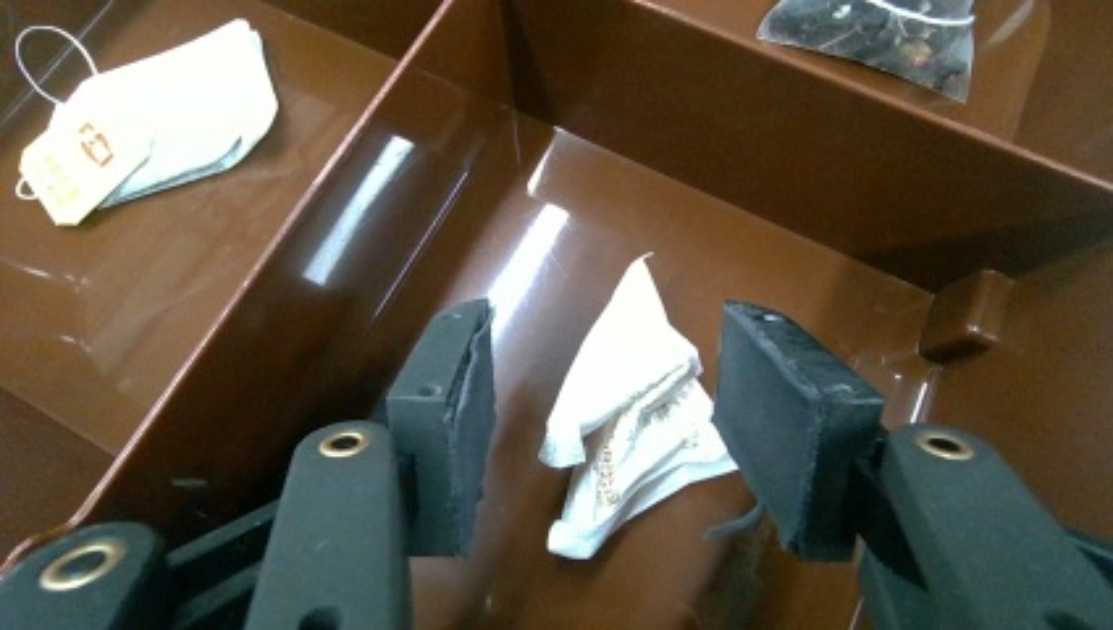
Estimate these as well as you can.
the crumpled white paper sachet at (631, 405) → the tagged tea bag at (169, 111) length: 140 mm
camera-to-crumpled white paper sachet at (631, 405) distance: 106 mm
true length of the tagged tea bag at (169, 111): 67 mm
